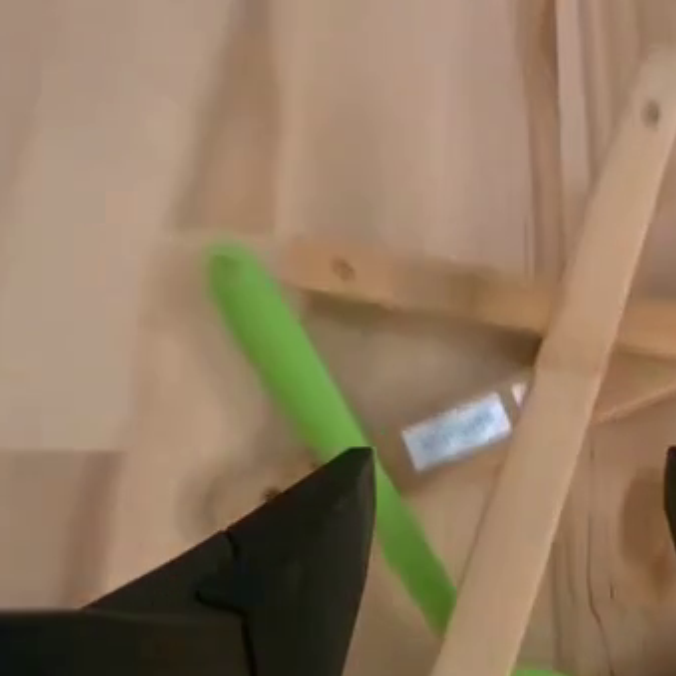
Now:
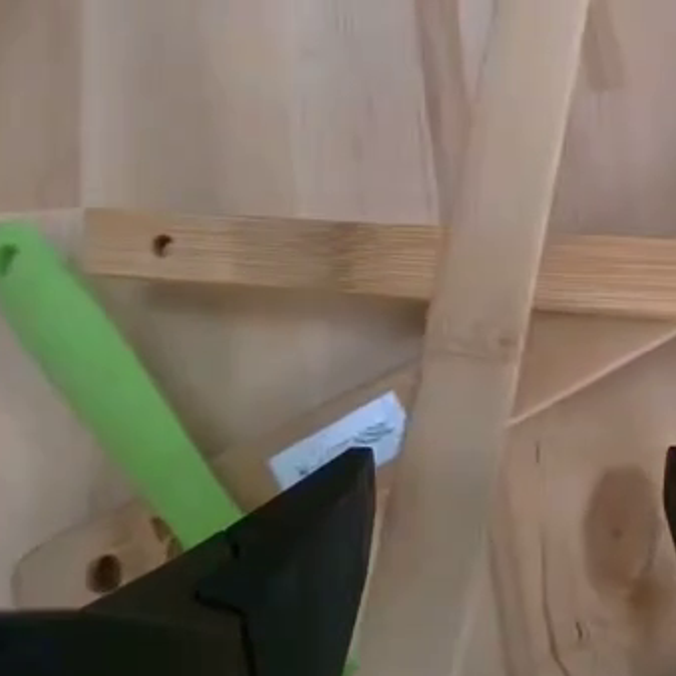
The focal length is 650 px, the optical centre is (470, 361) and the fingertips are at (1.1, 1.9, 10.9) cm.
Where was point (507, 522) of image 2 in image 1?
[565, 502]
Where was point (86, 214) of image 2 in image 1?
[290, 239]
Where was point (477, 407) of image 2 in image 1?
[570, 409]
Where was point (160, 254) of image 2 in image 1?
[341, 276]
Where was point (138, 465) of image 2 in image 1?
[306, 426]
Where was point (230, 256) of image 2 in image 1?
[393, 284]
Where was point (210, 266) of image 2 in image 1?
[377, 290]
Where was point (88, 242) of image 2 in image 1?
[286, 262]
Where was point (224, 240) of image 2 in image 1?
[390, 272]
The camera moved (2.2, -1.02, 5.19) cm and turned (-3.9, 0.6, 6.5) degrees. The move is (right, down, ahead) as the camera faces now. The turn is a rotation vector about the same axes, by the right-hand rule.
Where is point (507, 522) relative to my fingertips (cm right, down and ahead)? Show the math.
In image 1: (565, 502)
Lens distortion: small
Without the rotation = (565, 502) rotated by (3.9, -0.6, -6.5) degrees = (570, 445)
Disparity in y = 445 − 522 = -77 px
Pixels from centre = 445 − 361 = 84 px
Depth = (focal length × move down − pixels from centre × move ahead) / disparity = (650 × (-1.02) − 84 × 5.19) / (-77) = (-663 − 435.96) / (-77) = -1098.96 / (-77) = 14.3 cm
Right of the camera = (x − centre x) × depth / focal length = (507 − 470) × 14.3 / 650 = 0.8 cm
Down from the camera = (y − centre y) × depth / focal length = (522 − 361) × 14.3 / 650 = 3.5 cm
From the fingertips = (right, down, depth) − fingertips = (0.8, 3.5, 14.3) − (1.1, 1.9, 10.9) = (-0.3, 1.6, 3.4) cm
Would closing now pinch that exact spot? no
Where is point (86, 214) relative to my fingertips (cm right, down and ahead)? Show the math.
In image 1: (290, 239)
Lens distortion: small
Without the rotation = (290, 239) rotated by (3.9, -0.6, -6.5) degrees = (265, 214)
Disparity in x = 265 − 86 = 179 px
Pixels from centre = 265 − 470 = -205 px
Depth = (focal length × move right − pixels from centre × move ahead) / disparity = (650 × 2.2 − (-205) × 5.19) / 179 = (1430 − (-1063.95)) / 179 = 2493.95 / 179 = 13.9 cm
Right of the camera = (x − centre x) × depth / focal length = (86 − 470) × 13.9 / 650 = -8.2 cm
Down from the camera = (y − centre y) × depth / focal length = (214 − 361) × 13.9 / 650 = -3.1 cm
From the fingertips = (right, down, depth) − fingertips = (-8.2, -3.1, 13.9) − (1.1, 1.9, 10.9) = (-9.3, -5.0, 3.0) cm
Would closing now pinch that exact spot? no
